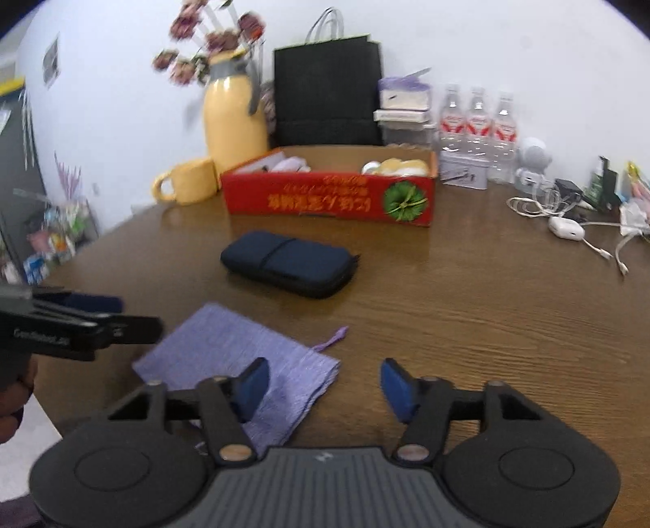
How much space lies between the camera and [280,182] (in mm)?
405

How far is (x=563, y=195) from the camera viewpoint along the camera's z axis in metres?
0.487

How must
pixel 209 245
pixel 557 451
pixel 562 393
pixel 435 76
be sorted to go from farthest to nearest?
1. pixel 435 76
2. pixel 209 245
3. pixel 562 393
4. pixel 557 451

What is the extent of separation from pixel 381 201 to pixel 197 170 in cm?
38.3

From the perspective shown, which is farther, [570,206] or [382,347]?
[570,206]

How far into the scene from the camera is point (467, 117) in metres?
0.532

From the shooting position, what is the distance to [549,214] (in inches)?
16.03

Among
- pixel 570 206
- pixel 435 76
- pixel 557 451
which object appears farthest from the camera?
pixel 435 76

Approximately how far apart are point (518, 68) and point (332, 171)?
0.511 meters

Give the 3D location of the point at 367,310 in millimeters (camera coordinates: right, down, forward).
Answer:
(35, 16, 255)

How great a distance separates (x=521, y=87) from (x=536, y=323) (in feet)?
1.958

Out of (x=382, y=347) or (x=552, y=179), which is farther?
(x=552, y=179)

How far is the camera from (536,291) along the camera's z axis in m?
0.258

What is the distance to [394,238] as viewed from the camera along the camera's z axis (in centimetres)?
35.9

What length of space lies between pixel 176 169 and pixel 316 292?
50.9cm

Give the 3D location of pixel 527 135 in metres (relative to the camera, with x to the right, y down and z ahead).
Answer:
(0.462, -0.361, 0.514)

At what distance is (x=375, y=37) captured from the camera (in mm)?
521

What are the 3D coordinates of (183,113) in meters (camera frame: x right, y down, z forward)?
(-0.500, -0.623, 0.835)

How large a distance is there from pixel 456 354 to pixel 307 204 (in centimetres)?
29.6

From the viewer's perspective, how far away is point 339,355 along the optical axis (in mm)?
216

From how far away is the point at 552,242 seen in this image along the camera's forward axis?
342 mm

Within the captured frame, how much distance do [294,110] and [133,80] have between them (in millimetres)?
858

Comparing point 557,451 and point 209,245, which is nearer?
point 557,451
